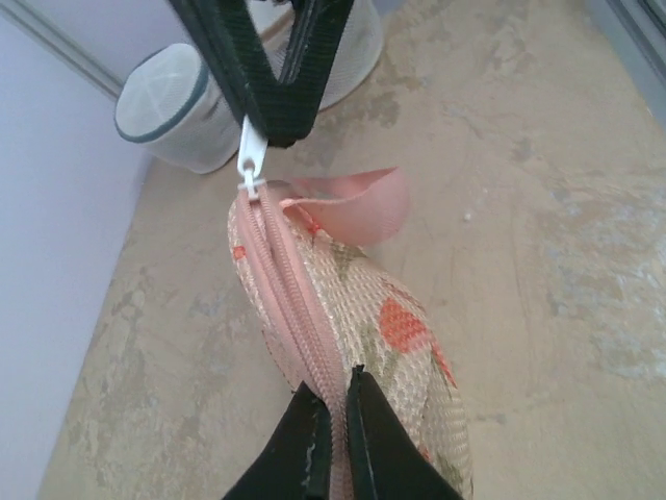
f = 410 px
Which is the closer of the two, the point at (231,473) or the point at (607,361)?
Answer:
The point at (607,361) is in front.
camera to the point at (136,446) distance pls
Roughly is fine.
Answer:
It's 431mm away.
Quick check: how far is the point at (162,320) from the point at (491,155)? Roughly is fine.
Answer:
It's about 424mm.
Determine whether the point at (162,320) is positioned at a distance of less than 300mm from the camera. Return a boolean.
Answer:
false
Compute the depth of the point at (491,155) in camera coordinates. Roughly is fine.
Answer:
That's 352mm.
Estimate the distance from the camera to the point at (257,365). Roughly is fine.
Answer:
The point at (257,365) sits about 389mm away.
How far is it from the point at (231,473) over to the point at (579,257)? Roughly is fine.
Answer:
Roughly 325mm.
What's the distance between the point at (607,361) and the point at (136,446)? Roughly is fine.
Answer:
Best guess: 444mm.
